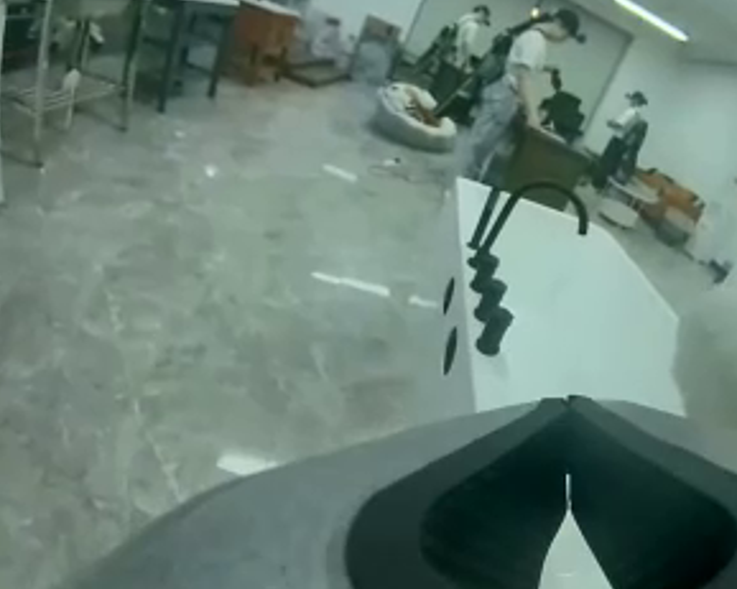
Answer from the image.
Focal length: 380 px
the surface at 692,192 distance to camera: 3.56 m
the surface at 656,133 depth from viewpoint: 4.36 m
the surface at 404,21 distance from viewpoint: 4.90 m
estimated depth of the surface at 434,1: 4.63 m
